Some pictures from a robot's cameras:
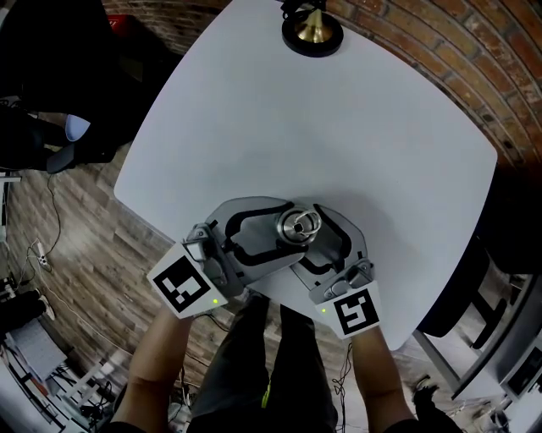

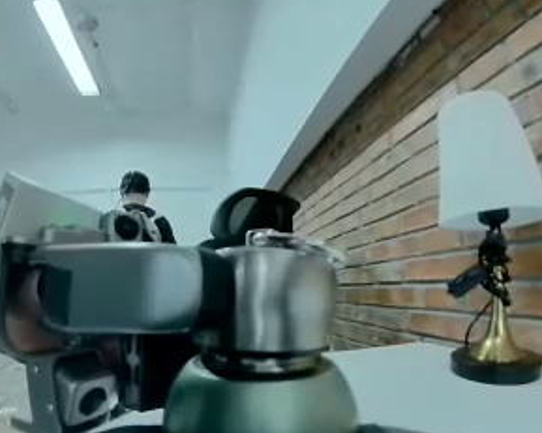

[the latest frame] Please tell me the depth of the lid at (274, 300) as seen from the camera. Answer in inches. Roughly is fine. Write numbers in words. three inches
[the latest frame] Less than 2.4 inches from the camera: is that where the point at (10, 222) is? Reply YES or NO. NO
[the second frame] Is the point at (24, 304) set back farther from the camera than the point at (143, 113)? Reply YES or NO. NO
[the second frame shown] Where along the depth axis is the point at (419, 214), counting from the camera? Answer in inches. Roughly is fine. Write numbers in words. twenty-five inches
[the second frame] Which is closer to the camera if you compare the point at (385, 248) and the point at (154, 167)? the point at (385, 248)
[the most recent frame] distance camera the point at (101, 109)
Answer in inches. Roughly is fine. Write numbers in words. one hundred forty-six inches
